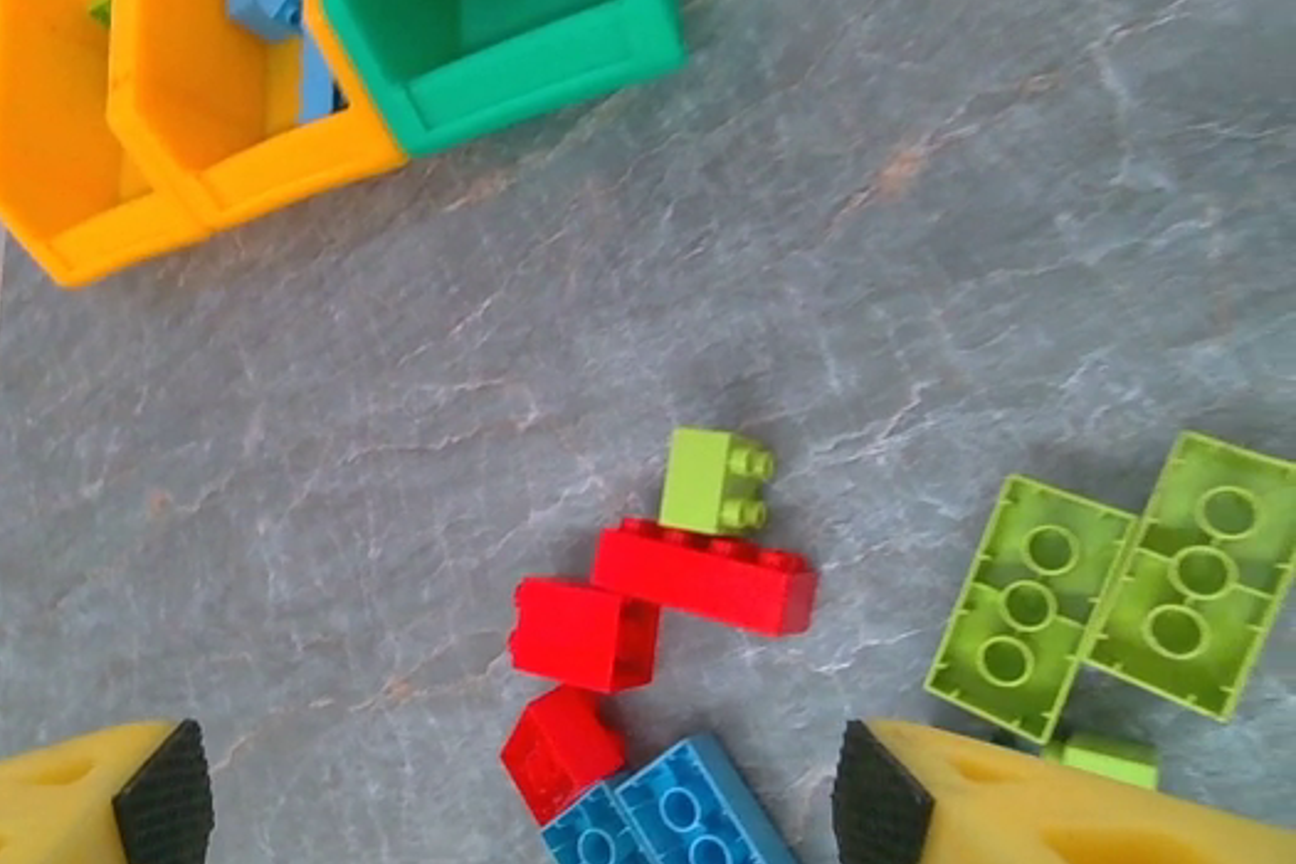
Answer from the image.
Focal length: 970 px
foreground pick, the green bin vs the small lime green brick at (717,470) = the small lime green brick
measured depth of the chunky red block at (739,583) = 288 millimetres
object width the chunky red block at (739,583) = 24 millimetres
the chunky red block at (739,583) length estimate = 68 millimetres
